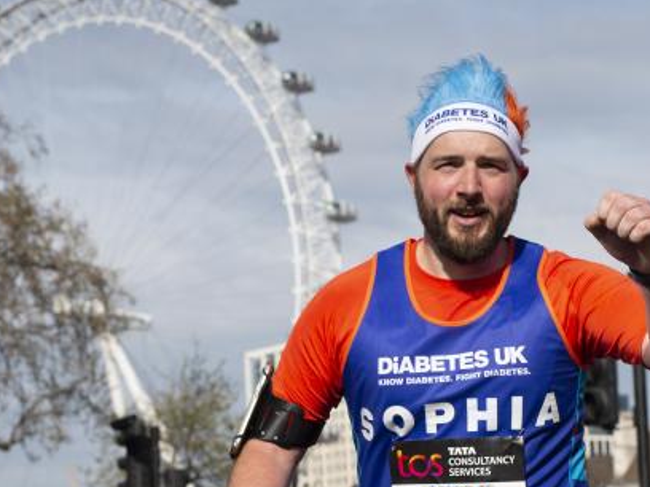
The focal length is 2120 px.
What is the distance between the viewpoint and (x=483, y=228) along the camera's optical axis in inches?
176

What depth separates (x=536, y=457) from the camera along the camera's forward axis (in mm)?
4467

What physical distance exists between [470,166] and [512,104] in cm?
27

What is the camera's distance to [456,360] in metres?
4.50

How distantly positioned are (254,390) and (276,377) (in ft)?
0.23

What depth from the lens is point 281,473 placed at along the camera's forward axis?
471 centimetres

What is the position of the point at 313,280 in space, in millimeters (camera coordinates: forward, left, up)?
(58655, 330, -1035)

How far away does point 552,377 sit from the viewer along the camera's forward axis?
4.50m

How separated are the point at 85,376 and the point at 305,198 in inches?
1069

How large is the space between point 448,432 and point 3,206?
28.5 m

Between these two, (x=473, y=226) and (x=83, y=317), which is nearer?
(x=473, y=226)

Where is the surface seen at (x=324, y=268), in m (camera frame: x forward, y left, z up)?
(59.62, 0.02, -0.69)

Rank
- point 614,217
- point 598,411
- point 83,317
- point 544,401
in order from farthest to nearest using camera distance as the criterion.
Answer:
point 83,317 > point 598,411 > point 544,401 > point 614,217

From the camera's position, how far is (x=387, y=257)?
4.80 m

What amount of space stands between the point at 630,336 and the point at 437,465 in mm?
512

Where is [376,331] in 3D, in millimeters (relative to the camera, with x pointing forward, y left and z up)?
(4627, -113, -193)

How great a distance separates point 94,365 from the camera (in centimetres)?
3317

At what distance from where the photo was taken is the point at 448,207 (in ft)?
14.7

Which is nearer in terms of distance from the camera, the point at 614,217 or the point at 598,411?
the point at 614,217

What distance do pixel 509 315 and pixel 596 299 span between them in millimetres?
201

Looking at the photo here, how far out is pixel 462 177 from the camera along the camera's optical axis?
448 centimetres

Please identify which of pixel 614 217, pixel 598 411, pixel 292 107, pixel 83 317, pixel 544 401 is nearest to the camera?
pixel 614 217
